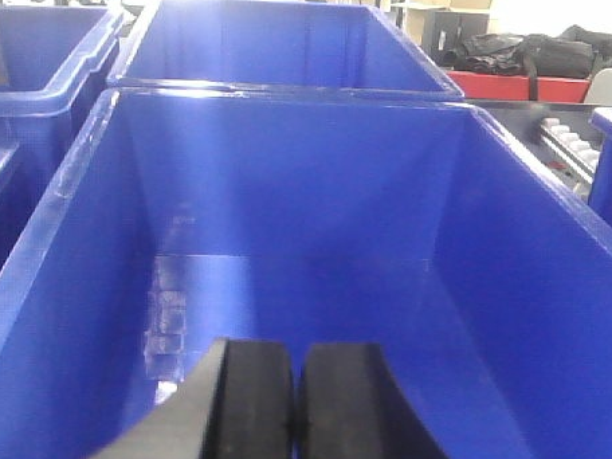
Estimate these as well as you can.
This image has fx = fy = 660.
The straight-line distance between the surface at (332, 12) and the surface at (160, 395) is 733 mm.
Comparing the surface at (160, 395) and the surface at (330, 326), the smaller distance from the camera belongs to the surface at (160, 395).
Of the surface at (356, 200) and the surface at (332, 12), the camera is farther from the surface at (332, 12).
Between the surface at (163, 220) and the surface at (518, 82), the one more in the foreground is the surface at (163, 220).
